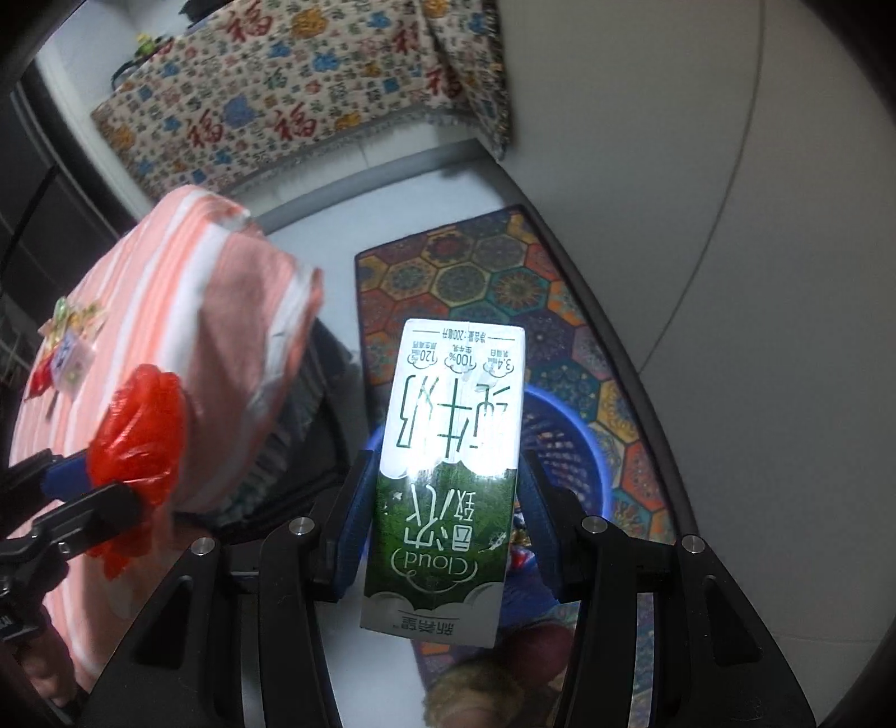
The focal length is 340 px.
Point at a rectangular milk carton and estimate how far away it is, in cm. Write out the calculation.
Pixel: (443, 512)
Edges: (379, 472), (514, 489)
Size in the image = √((514 − 379)² + (489 − 472)²) = 136 px
Physical size ≈ 4.4 cm
Depth = focal length × physical size / size in the image = 340 × 4.4 / 136 = 11.0 cm
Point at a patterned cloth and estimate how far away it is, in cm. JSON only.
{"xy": [256, 122], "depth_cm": 62.3}
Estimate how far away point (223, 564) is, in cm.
6.0
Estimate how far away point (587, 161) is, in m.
0.37
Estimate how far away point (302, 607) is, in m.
0.05
